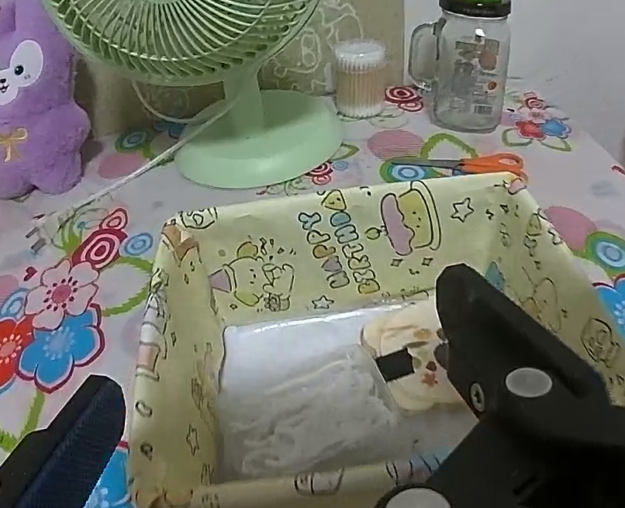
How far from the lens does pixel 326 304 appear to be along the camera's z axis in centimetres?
29.4

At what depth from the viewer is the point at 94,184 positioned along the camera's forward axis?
46.8 centimetres

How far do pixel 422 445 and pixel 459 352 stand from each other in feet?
0.585

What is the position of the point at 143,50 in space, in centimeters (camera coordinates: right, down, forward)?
(-12.4, -14.9, 31.2)

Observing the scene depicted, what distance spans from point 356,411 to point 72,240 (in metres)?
0.310

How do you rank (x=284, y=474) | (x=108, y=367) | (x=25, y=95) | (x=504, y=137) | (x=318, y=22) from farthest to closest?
(x=318, y=22) → (x=504, y=137) → (x=25, y=95) → (x=108, y=367) → (x=284, y=474)

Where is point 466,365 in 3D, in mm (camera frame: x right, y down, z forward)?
(27, 20, 81)

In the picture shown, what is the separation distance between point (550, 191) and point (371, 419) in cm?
28.6

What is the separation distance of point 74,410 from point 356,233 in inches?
7.71

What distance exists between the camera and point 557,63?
0.597 metres

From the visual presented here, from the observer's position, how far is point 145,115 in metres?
0.543

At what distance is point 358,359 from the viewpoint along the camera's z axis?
26.9 centimetres

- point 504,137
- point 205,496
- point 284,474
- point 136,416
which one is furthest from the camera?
point 504,137

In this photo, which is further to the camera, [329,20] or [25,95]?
[329,20]

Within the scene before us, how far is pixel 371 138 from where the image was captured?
48.1 centimetres

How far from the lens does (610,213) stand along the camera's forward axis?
0.367 m

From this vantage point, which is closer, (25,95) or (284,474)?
(284,474)

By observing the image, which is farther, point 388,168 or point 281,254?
point 388,168

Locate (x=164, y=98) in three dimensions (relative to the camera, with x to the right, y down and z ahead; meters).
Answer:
(-0.178, -0.184, 0.529)

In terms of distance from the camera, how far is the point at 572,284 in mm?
196

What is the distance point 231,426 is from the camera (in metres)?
0.242
